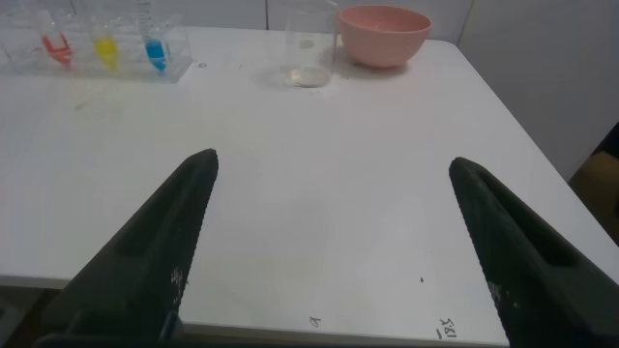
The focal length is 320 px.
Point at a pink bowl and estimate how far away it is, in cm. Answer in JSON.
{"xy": [383, 39], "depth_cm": 45.4}
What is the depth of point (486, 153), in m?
0.367
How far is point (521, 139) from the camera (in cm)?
38.8
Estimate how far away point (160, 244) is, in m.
0.078
